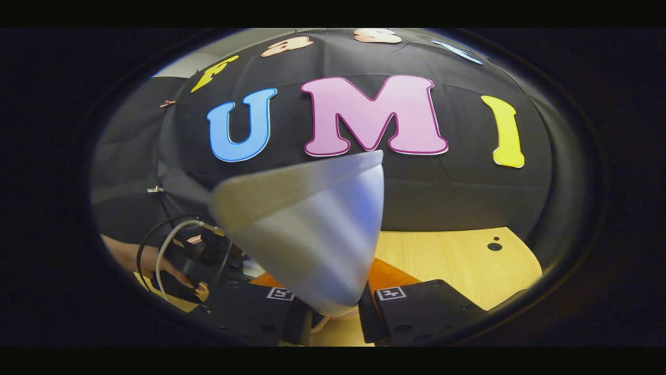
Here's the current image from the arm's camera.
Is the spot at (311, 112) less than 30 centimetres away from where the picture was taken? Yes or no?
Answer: no
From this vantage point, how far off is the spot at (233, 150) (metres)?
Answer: roughly 0.471 metres
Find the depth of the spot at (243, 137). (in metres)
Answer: roughly 0.446 metres
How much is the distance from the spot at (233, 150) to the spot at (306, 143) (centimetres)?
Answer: roughly 31.2 centimetres
